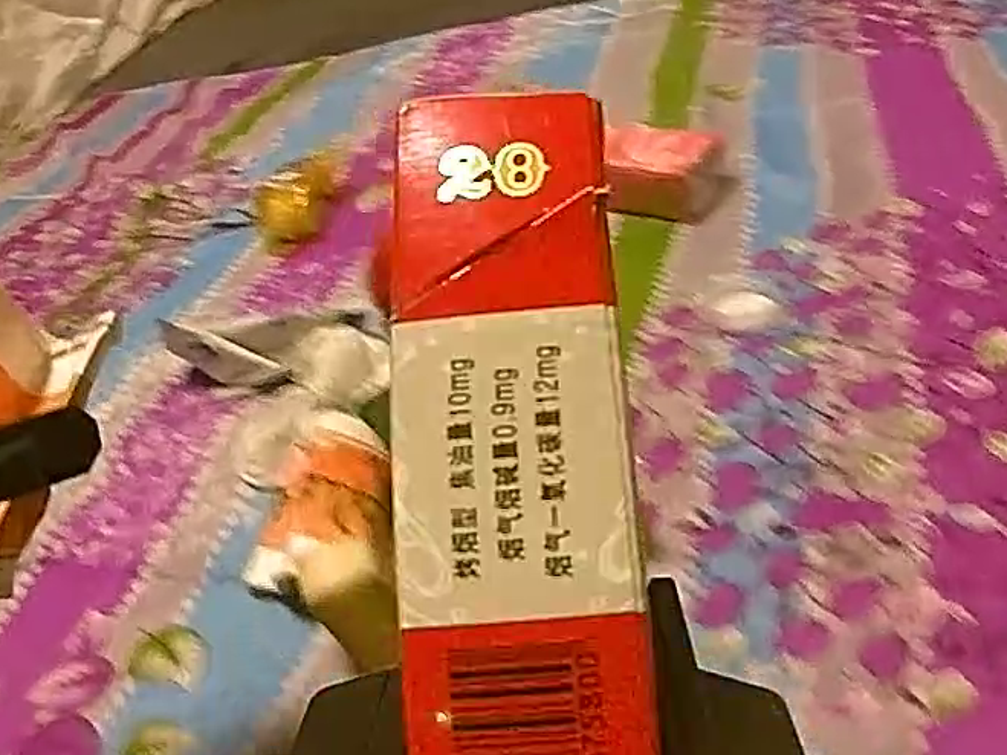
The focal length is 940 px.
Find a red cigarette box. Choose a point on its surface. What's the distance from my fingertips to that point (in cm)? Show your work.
Where the fingertips would meet: at (555, 628), depth: about 12.9 cm
Red cigarette box: at (520, 521), depth: about 8.3 cm
Ahead = object depth - fingertip depth = 8.3 - 12.9 = -4.6 cm
Right of the fingertips: about -0.3 cm
Down from the fingertips: about -2.3 cm
Distance = sqrt(ahead^2 + right^2 + down^2) = sqrt((-4.6)^2 + (-0.3)^2 + (-2.3)^2) = 5.2 cm
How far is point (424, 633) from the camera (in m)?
0.08
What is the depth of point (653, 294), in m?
0.54
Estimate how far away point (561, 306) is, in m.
0.09
